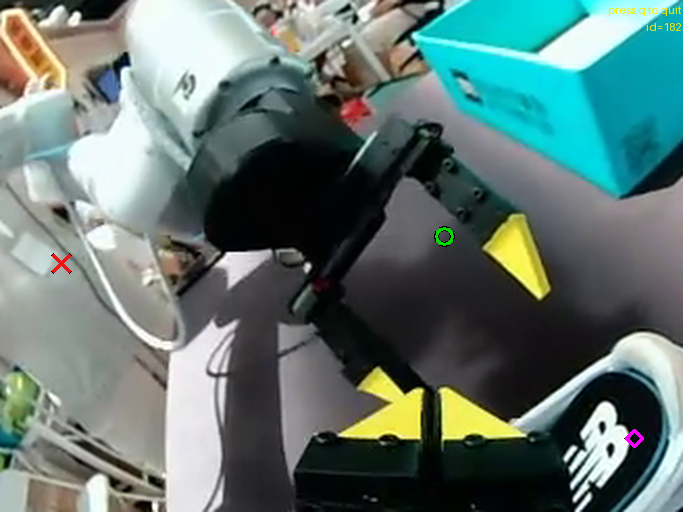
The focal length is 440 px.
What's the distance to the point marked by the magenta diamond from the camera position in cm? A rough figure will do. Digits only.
15
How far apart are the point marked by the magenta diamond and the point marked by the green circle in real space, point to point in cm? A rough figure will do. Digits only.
34
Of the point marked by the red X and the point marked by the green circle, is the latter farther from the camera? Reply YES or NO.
NO.
